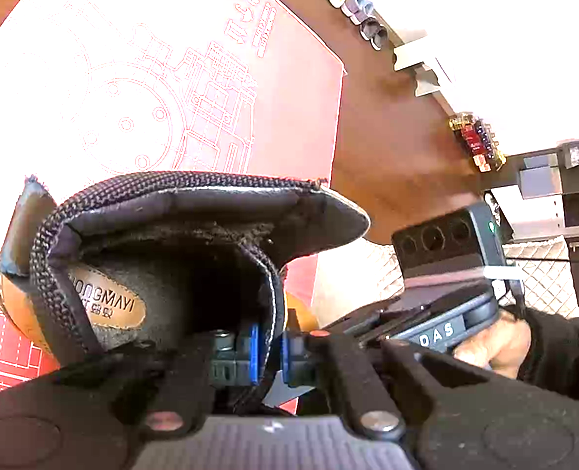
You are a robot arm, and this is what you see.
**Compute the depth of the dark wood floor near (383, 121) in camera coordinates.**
Depth: 198.7 cm.

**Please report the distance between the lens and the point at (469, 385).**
The camera is 7.0 cm from the point at (469, 385).

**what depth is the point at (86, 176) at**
Maybe 23.9 cm.

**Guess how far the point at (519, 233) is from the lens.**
The depth is 362.0 cm.

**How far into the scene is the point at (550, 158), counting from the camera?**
It's about 293.7 cm away.

